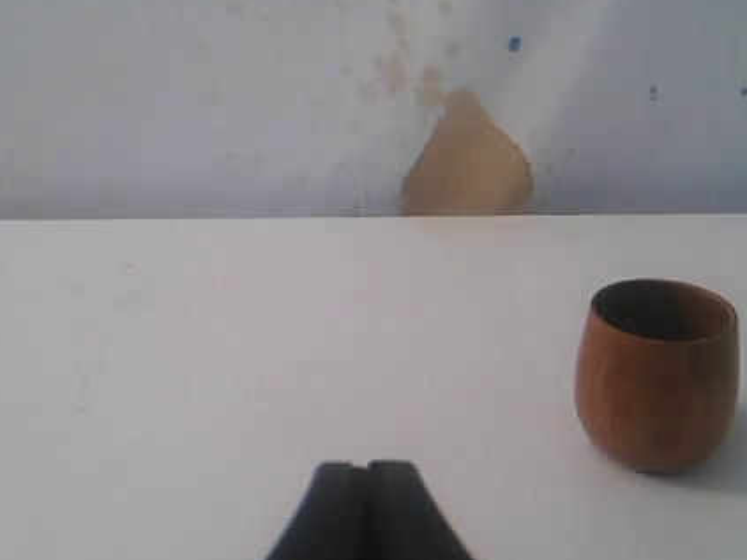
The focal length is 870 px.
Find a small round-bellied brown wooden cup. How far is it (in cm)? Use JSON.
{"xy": [657, 361], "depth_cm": 37.8}
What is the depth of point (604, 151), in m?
0.676
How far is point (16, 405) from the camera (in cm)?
49.0
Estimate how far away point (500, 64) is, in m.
0.642
